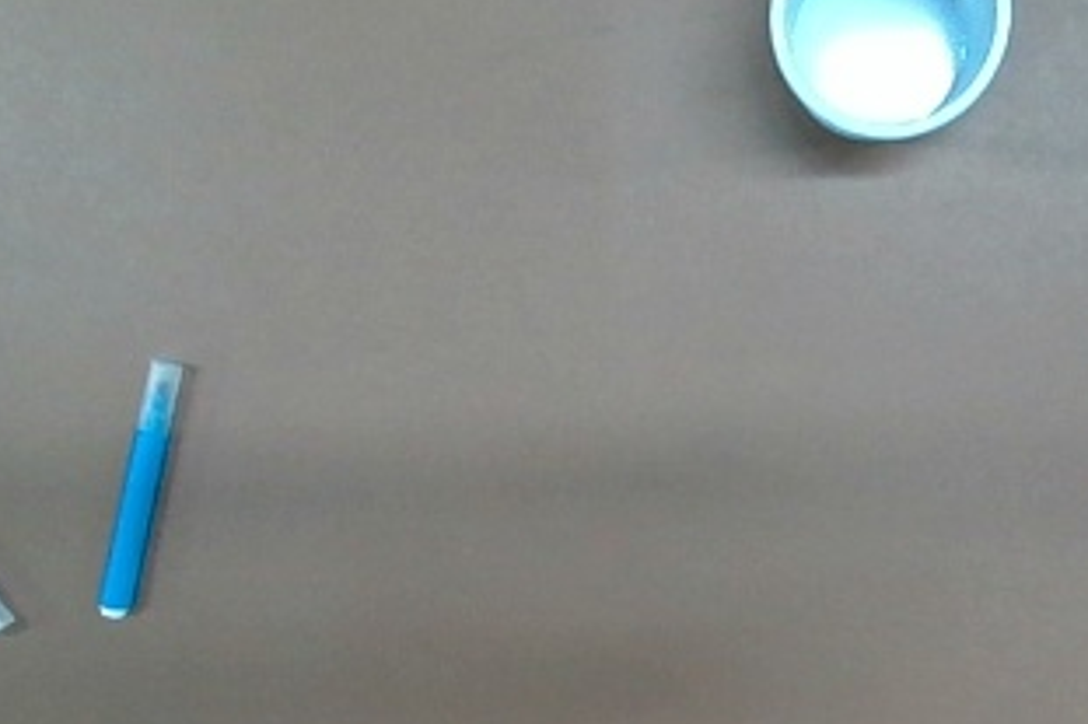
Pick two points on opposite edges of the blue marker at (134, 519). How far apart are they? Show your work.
Actual size ~ 13.2 cm
Endpoints: (113, 618), (170, 362)
Size in pixels = sqrt((170 - 113)**2 + (618 - 362)**2) = 262 px
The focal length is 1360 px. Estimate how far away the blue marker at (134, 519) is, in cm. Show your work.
Depth = focal length * actual size / size in pixels = 1360 * 13.2 / 262 = 68.5 cm
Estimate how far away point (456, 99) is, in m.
0.62
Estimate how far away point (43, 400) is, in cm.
66.0
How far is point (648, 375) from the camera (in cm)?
63.7
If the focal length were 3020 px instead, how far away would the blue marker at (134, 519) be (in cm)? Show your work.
Depth = focal length * actual size / size in pixels = 3020 * 13.2 / 262 = 152.2 cm
